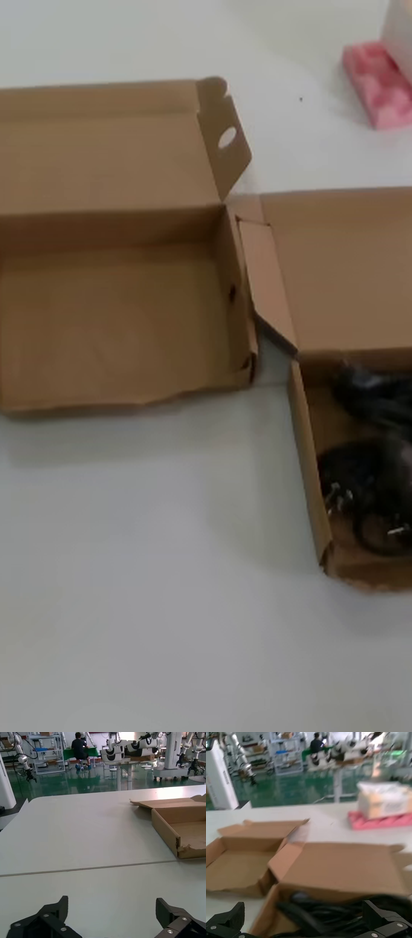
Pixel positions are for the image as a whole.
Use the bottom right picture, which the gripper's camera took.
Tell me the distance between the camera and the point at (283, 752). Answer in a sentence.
It's roughly 557.0 cm from the lens.
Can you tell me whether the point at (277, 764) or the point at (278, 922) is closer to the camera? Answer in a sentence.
That's the point at (278, 922).
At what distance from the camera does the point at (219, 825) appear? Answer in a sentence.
It's about 78.5 cm away.
